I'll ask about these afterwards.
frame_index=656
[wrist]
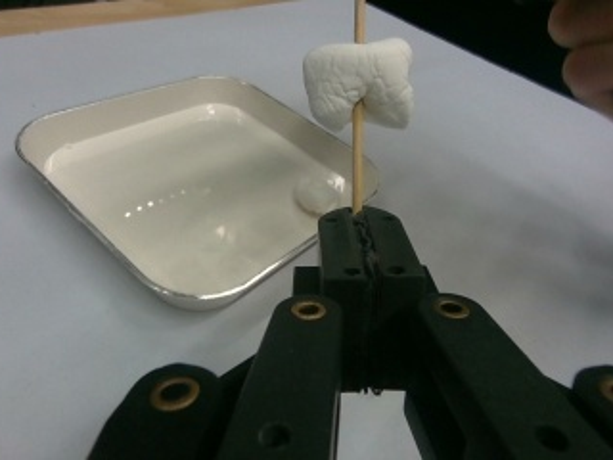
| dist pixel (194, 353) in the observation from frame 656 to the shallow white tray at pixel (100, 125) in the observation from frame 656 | 0.154 m. |
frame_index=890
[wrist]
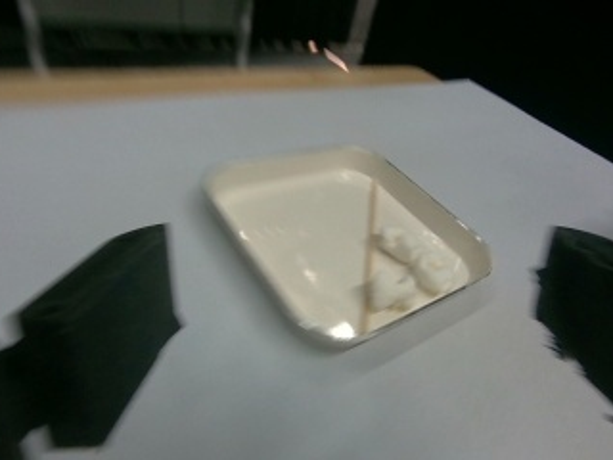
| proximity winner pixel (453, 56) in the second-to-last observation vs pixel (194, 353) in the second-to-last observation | Pixel (194, 353) in the second-to-last observation. |
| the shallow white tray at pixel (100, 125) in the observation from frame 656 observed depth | 0.244 m. |
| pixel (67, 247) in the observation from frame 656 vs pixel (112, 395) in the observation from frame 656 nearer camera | Pixel (112, 395) in the observation from frame 656. |
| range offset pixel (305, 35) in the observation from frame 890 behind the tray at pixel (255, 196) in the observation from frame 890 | 2.205 m. |
